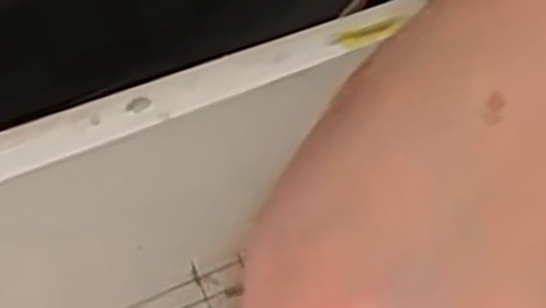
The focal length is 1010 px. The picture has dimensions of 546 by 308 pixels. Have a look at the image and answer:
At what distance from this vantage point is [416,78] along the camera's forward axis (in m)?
0.194

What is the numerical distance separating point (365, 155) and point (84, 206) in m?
0.077

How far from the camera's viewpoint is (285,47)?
253mm

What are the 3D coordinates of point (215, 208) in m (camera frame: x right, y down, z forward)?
(-0.014, 0.013, 0.236)

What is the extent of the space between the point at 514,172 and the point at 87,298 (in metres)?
0.100

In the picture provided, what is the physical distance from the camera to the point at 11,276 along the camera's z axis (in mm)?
228

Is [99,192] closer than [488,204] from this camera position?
No

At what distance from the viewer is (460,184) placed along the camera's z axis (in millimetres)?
185

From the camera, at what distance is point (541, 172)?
0.192 meters

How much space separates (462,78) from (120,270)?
90mm

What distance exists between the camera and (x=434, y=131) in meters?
0.188

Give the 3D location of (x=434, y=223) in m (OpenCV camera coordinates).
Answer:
(0.029, 0.012, 0.182)

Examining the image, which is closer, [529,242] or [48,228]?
[529,242]

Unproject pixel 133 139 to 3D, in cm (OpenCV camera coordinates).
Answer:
(-3.3, -0.3, 24.2)

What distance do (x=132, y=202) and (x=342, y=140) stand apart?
0.063 m

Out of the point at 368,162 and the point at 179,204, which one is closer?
the point at 368,162

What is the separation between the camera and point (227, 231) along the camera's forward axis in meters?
0.235

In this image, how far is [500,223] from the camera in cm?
18.6

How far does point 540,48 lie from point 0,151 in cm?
12.4

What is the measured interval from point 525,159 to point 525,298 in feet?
0.086

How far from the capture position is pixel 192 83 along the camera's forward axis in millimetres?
249
